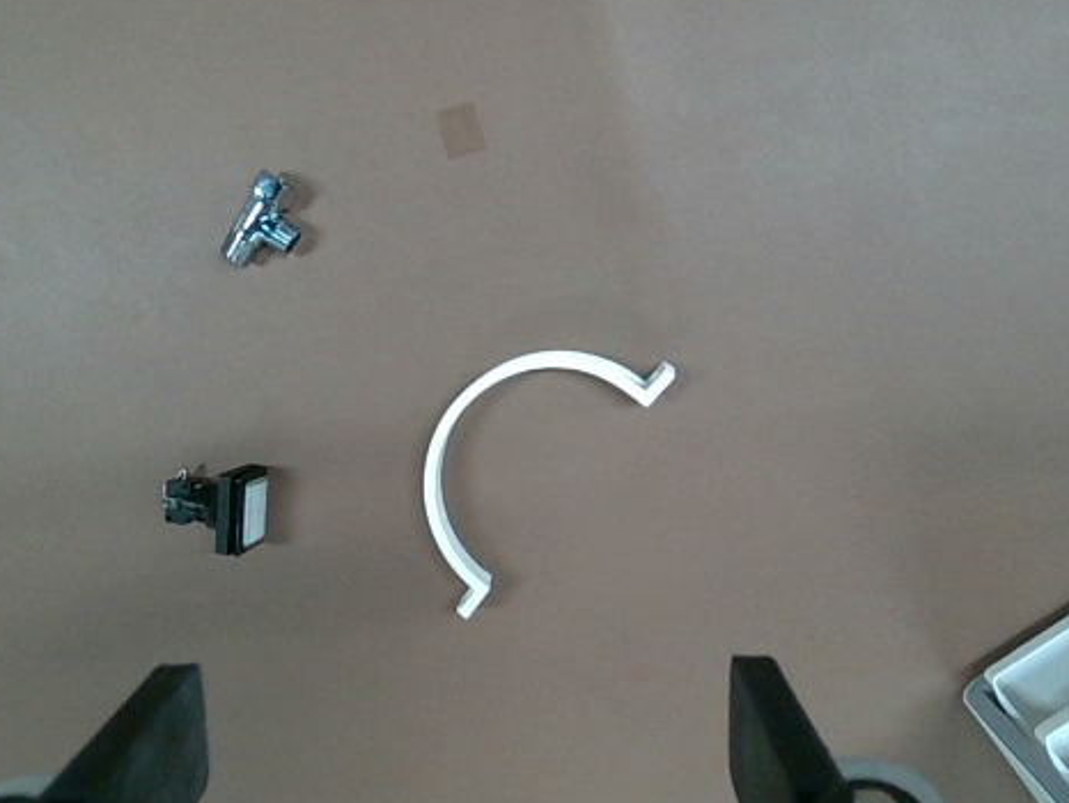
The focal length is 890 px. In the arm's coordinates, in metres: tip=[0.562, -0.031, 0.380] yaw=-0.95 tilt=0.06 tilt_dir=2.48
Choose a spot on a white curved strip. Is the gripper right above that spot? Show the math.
White curved strip: pixel (641, 388)
Spot straight below the gripper: (545, 378)
Gap right in the image ≈ 0.056 m
Gap up in the image ≈ -0.004 m
Image right, in the arm's axes = (cos(yaw), sin(yaw)) = (cos(-0.95), sin(-0.95)) = (0.582, -0.813)
Image up, in the arm's axes = (-sin(yaw), cos(yaw)) = (0.813, 0.582)
Move = gap right * image right + gap up * image up = 0.056 * (0.582, -0.813) + (-0.004) * (0.813, 0.582) = (0.029, -0.048) m
New position = tip + move = (0.562, -0.031) + (0.029, -0.048) = (0.591, -0.079) m
Distance to move = sqrt(0.029^2 + (-0.048)^2) = 0.056 m
Lined up (within 0.02 m)? 0.056 >= 0.02, so no
